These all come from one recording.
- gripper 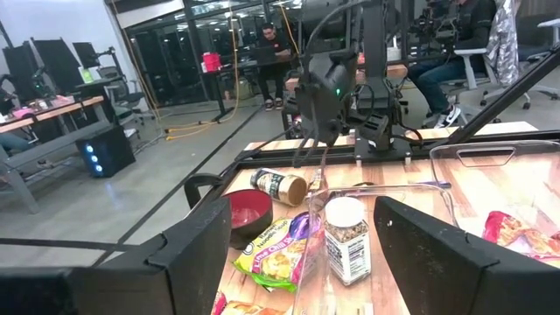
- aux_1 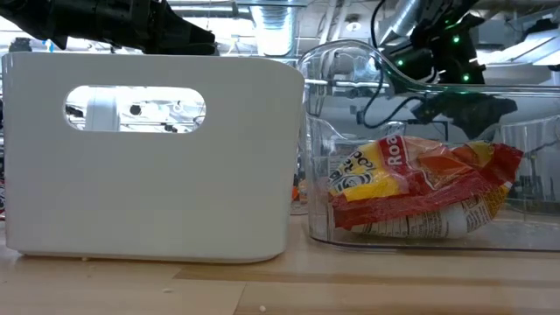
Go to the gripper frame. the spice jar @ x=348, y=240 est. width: 5.4 cm.
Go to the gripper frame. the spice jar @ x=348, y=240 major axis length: 11.2 cm.
